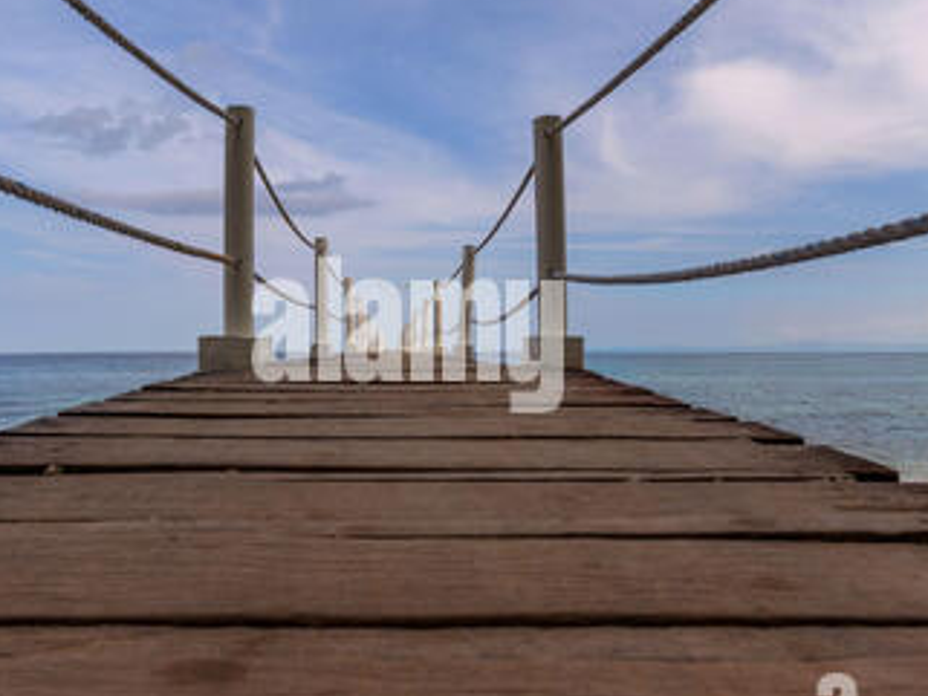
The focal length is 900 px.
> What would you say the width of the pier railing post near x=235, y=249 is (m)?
Approximately 0.10 metres.
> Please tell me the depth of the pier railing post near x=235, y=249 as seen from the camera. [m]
Approximately 3.26 metres.
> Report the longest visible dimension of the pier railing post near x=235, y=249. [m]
Approximately 0.94 metres.
